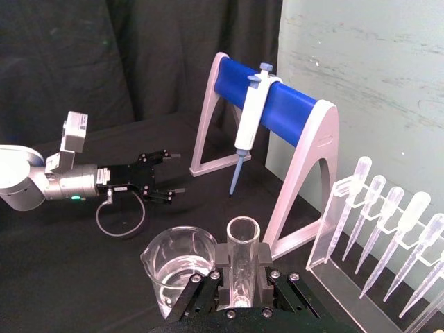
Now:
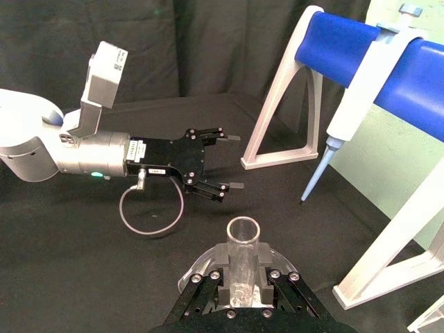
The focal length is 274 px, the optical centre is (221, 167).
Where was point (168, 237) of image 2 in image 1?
[136, 237]
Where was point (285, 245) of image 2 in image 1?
[224, 229]
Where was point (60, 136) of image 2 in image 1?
[45, 174]
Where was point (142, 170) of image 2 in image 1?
[109, 189]
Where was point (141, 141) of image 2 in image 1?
[105, 168]
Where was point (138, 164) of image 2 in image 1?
[105, 186]
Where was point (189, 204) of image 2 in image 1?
[150, 209]
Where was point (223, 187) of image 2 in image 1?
[170, 193]
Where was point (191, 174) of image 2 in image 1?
[146, 187]
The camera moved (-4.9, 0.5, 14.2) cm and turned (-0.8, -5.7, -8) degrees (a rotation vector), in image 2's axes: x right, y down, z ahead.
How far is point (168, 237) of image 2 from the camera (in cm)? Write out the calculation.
Same point in image 1: (136, 237)
Lens distortion: small
With the camera's turn undone = (136, 237) rotated by (0.8, 5.7, 8) degrees = (157, 221)
Disparity in y = 221 - 237 = -16 px
Pixels from centre = 221 - 167 = 54 px
Depth = (focal length * move down - pixels from centre * move ahead) / disparity = (274 * 0.5 - 54 * 14.2) / (-16) = (137 - 766.8) / (-16) = -629.8 / (-16) = 39.4 cm
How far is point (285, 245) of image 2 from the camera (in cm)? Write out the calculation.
Same point in image 1: (224, 229)
Lens distortion: small
With the camera's turn undone = (224, 229) rotated by (0.8, 5.7, 8) degrees = (243, 227)
Disparity in x = 243 - 285 = -42 px
Pixels from centre = 243 - 221 = 22 px
Depth = (focal length * move right - pixels from centre * move ahead) / disparity = (274 * (-4.9) - 22 * 14.2) / (-42) = (-1342.6 - 312.4) / (-42) = -1655 / (-42) = 39.4 cm
